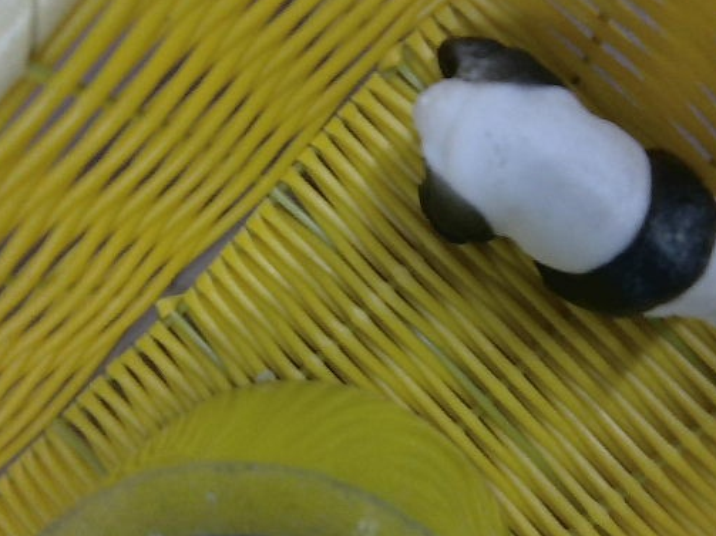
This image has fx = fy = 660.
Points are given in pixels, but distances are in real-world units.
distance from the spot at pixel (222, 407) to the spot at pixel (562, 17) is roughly 5 inches
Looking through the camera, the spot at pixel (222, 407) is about 6 inches away.
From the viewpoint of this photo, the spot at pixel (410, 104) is 6 inches away.
